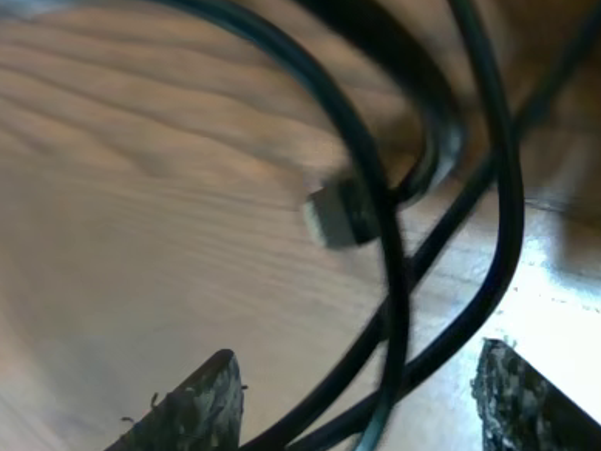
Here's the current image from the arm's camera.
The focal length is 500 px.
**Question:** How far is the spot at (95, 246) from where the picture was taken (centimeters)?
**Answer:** About 24.4 centimeters.

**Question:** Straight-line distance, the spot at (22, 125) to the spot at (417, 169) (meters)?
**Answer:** I'd say 0.209 meters.

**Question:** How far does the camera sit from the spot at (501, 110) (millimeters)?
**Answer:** 99 millimeters.

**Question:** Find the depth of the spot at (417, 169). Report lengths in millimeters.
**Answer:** About 116 millimeters.

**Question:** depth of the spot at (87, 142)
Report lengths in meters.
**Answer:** It's roughly 0.215 meters from the lens.

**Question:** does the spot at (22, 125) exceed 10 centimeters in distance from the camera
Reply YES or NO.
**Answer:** YES.

